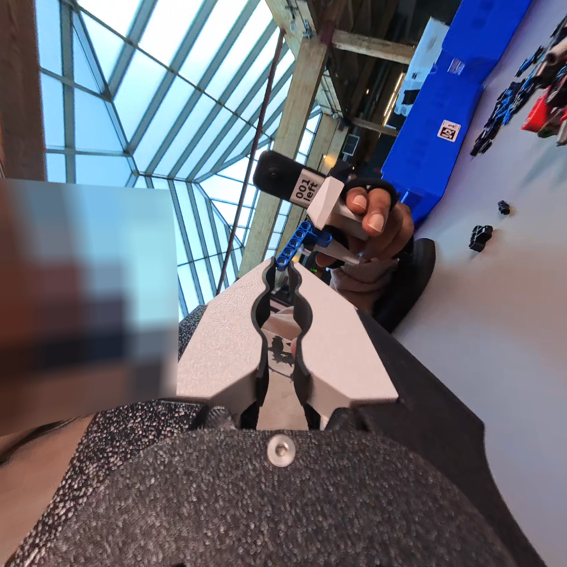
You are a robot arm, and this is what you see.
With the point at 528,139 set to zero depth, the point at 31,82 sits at 149.7 centimeters.
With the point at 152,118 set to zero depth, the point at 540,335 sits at -420.5 centimeters.
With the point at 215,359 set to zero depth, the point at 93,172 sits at 363.9 centimeters.
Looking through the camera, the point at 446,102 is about 42.7 centimeters away.
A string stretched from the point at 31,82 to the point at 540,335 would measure 286.3 centimeters.
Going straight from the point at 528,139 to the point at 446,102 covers 32.1 centimeters.
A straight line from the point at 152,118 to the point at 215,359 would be 569.1 centimeters long.
